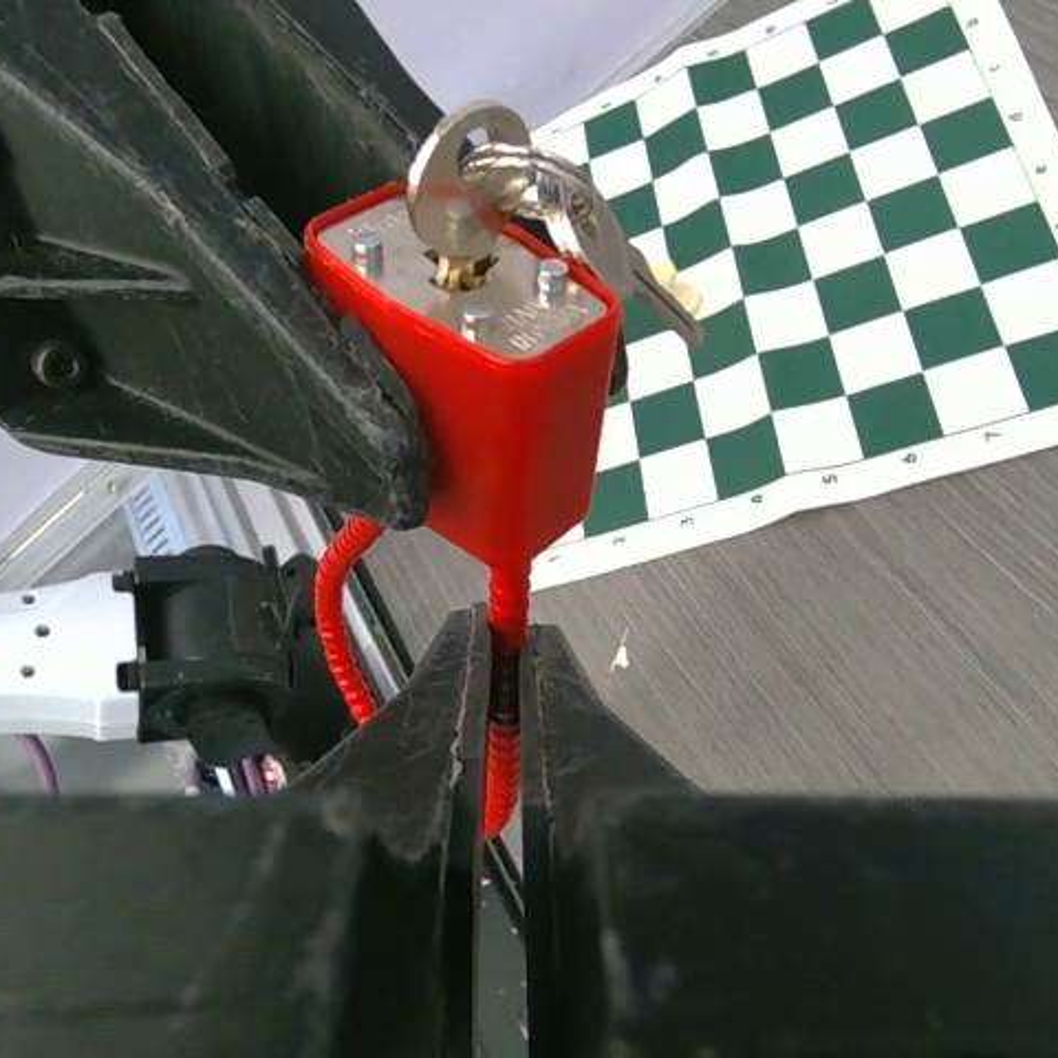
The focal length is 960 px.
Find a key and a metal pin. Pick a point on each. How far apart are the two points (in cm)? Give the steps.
Key: pixel (459, 219), depth ~ 9.3 cm
Metal pin: pixel (366, 243), depth ~ 9.7 cm
Difference across the image ~ 1.0 cm
Depth difference = 9.7 - 9.3 = 0.4 cm
Total distance = sqrt(difference across the image**2 + depth difference**2) = sqrt(1.0**2 + 0.4**2) = 1.1 cm
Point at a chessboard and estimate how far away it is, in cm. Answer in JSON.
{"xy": [827, 164], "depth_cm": 52.7}
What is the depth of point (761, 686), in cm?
44.0
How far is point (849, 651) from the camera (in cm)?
42.8
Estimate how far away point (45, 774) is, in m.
0.608
